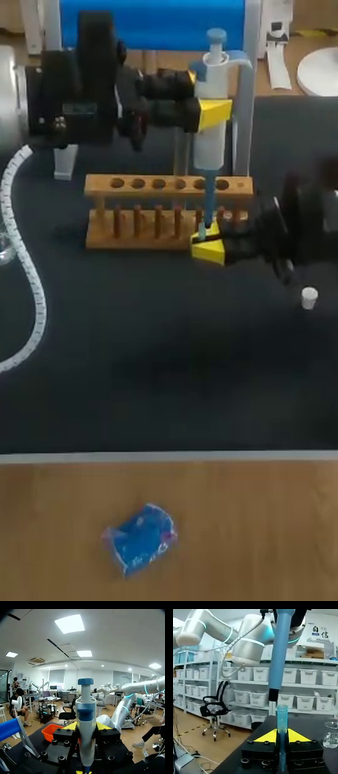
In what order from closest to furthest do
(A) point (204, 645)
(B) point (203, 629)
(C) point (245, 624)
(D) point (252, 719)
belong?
1. (C) point (245, 624)
2. (B) point (203, 629)
3. (D) point (252, 719)
4. (A) point (204, 645)

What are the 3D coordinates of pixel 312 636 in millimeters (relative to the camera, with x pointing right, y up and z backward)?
(1147, 1172, -2010)

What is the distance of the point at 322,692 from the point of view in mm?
1908

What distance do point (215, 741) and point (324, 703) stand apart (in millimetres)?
1856

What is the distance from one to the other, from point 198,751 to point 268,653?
1923 mm

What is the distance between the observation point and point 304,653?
1962 millimetres

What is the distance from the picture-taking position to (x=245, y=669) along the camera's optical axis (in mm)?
2045

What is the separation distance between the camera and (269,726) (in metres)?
0.557

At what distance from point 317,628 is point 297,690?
1.442m

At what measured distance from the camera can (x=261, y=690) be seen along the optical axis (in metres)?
2.320

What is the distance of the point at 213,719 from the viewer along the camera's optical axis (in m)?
2.506

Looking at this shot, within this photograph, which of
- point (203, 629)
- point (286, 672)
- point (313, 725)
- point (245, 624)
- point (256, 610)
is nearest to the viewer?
point (245, 624)

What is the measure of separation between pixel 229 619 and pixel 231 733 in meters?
2.872

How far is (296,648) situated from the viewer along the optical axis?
171.3cm

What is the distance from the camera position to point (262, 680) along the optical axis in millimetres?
1960

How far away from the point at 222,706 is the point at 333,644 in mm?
2435

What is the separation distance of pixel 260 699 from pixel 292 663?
91.0 centimetres

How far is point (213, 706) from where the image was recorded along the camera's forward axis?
1881 mm

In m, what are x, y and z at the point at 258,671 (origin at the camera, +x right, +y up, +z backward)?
(0.037, 0.340, -1.961)

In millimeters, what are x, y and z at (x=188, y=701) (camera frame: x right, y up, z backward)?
(-1914, -286, -2852)

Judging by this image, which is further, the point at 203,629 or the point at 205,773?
the point at 205,773

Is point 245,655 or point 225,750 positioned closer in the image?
point 245,655
